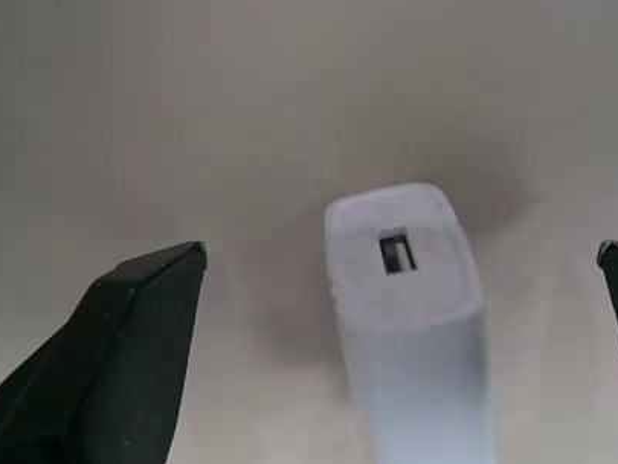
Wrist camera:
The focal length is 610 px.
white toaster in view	no
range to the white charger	84 millimeters
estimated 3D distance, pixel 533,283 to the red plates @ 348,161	red plates not found
